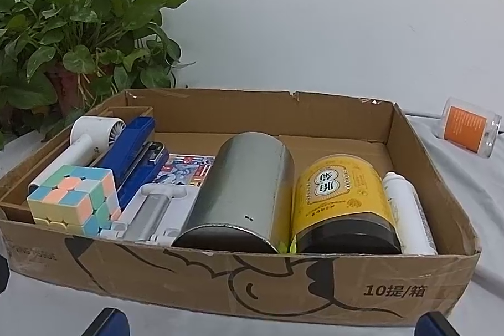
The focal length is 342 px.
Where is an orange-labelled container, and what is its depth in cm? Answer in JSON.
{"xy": [471, 126], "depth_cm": 53.4}
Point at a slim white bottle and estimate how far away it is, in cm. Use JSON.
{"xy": [404, 209], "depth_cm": 29.6}
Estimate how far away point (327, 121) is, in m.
0.527
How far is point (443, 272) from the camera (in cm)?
22.0
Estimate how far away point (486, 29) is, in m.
0.560
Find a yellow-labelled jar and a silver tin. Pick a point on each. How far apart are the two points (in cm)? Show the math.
Yellow-labelled jar: at (343, 198), depth ~ 24.7 cm
Silver tin: at (238, 193), depth ~ 26.1 cm
Difference across the image ~ 7.8 cm
Depth difference = 26.1 - 24.7 = 1.4 cm
Straight-line distance = sqrt(difference across the image**2 + depth difference**2) = sqrt(7.8**2 + 1.4**2) = 7.9 cm
